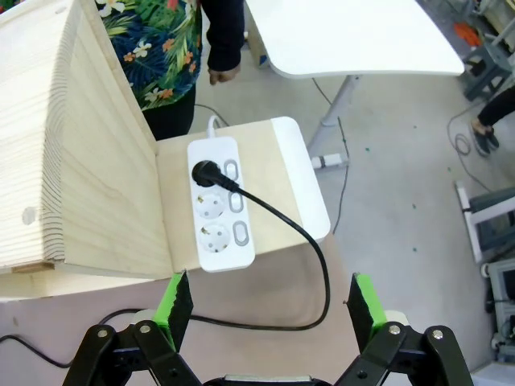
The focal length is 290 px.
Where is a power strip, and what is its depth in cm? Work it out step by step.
Location: (220, 216)
Opposite edges: (208, 137), (229, 269)
Span in the image = sqrt((229 - 208)**2 + (269 - 137)**2) = 134 px
Real span ~ 17.7 cm
Depth = focal length * real span / span in the image = 290 * 17.7 / 134 = 38.3 cm
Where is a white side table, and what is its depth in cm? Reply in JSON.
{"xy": [353, 36], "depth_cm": 62.9}
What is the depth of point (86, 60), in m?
0.164
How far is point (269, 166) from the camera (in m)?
0.429
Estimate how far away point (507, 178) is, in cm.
162.8
